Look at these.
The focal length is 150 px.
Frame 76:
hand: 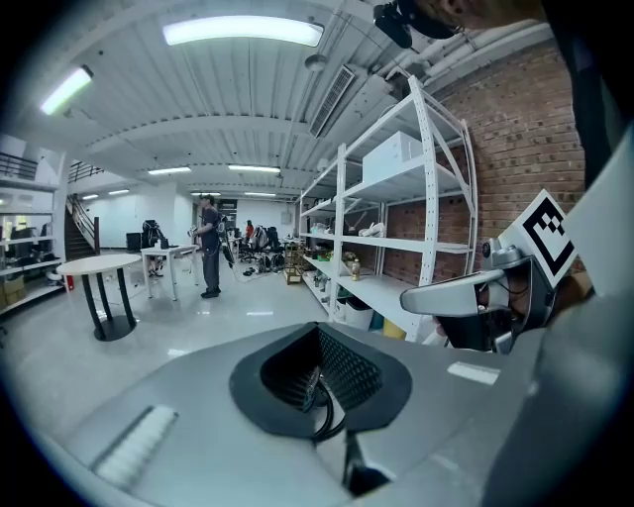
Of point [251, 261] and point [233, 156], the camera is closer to point [233, 156].
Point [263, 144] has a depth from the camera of 2.7 metres.
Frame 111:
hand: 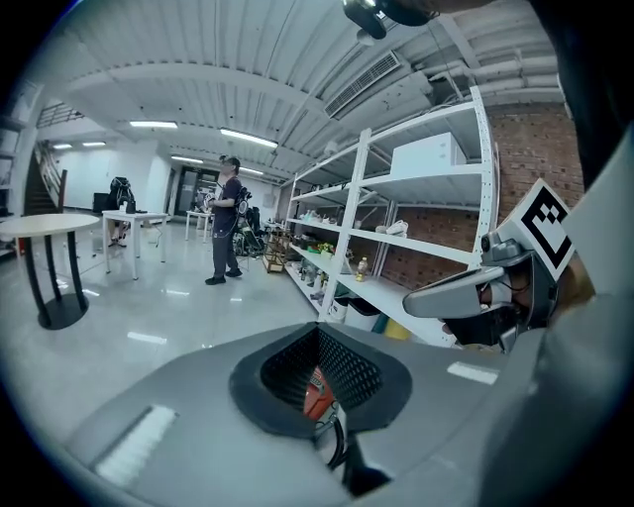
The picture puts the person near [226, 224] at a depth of 1.6 metres.
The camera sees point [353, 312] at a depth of 1.1 metres.
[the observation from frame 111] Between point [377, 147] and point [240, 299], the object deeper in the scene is point [240, 299].
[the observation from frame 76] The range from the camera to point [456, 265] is 0.9 metres.
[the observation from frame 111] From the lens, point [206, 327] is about 1.0 metres away.
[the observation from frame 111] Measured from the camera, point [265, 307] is 1.6 metres away.
